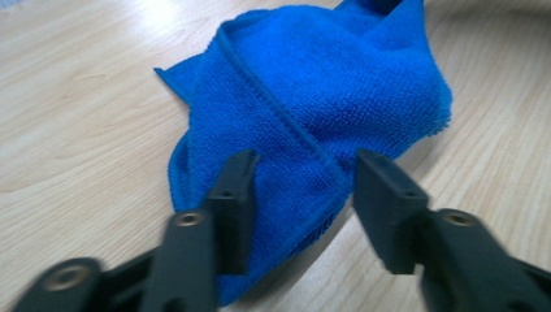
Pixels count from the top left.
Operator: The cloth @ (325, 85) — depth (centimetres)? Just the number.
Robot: 11.7
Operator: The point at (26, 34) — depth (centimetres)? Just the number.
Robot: 25.0
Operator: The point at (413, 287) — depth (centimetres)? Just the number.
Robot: 11.3
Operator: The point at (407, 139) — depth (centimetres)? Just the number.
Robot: 11.6
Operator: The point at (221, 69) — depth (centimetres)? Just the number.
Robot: 13.2
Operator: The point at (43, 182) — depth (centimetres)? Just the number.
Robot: 15.6
